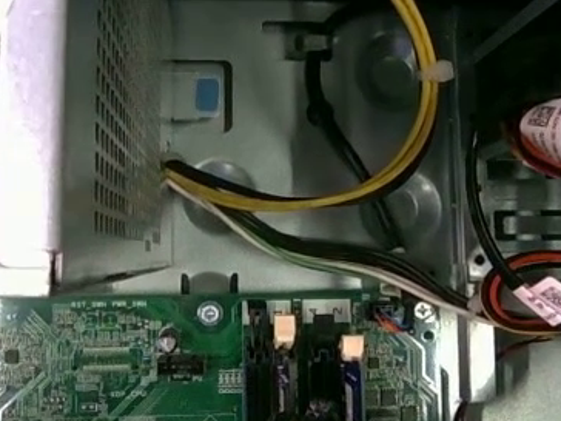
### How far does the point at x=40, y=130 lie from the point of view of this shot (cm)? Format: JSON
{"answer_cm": 6.5}

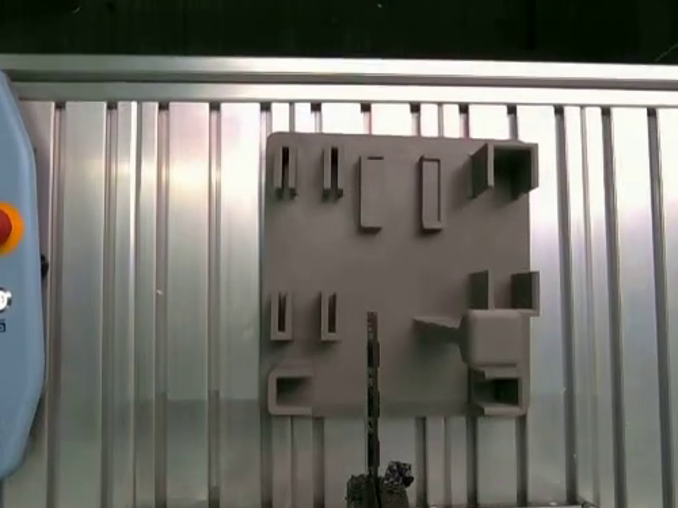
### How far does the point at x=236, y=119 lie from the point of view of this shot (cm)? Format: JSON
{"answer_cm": 42.5}

